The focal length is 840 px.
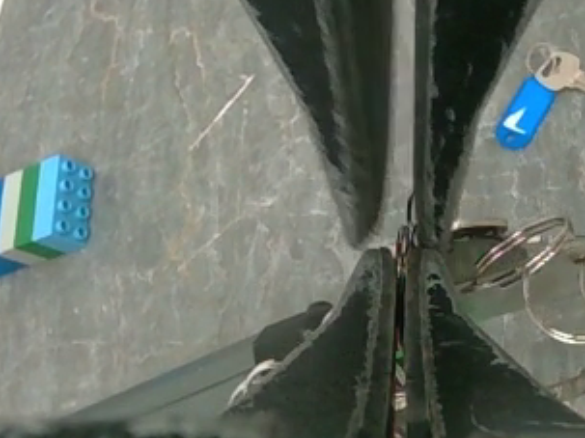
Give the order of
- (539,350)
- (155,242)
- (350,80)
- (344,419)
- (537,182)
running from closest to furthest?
(344,419) < (350,80) < (539,350) < (537,182) < (155,242)

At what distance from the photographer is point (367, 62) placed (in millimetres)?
117

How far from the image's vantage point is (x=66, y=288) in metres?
0.631

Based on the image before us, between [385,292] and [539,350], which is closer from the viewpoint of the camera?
[385,292]

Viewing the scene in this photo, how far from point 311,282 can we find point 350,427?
1.416 ft

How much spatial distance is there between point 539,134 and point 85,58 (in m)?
0.415

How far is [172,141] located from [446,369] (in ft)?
1.778

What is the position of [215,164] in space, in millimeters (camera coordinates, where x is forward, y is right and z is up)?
(584, -51, 38)

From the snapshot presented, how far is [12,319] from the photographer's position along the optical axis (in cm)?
65.5

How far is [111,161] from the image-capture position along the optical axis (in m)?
0.649

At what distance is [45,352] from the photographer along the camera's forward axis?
622mm

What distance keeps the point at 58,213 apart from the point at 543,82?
355 millimetres

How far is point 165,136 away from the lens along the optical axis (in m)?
0.625

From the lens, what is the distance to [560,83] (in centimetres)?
44.5

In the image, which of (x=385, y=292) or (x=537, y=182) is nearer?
(x=385, y=292)

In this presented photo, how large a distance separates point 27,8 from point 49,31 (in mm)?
54

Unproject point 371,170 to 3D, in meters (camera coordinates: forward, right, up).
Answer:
(0.131, 0.013, 0.008)

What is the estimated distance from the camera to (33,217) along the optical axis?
0.629 m

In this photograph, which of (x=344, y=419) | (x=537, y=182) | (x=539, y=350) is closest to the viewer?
(x=344, y=419)

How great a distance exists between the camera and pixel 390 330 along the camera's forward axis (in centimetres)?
10.6

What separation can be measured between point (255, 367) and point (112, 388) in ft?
0.721

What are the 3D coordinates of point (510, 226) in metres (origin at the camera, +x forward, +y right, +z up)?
(0.441, 0.118, -0.004)
